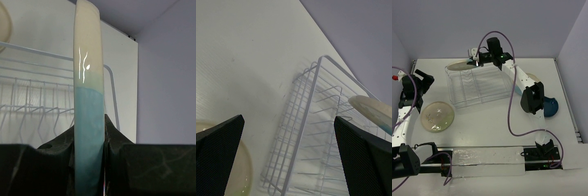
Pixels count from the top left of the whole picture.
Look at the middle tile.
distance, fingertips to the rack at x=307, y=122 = 0.288 meters
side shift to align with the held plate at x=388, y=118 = Right by 0.142 meters
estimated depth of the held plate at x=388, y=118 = 0.228 meters
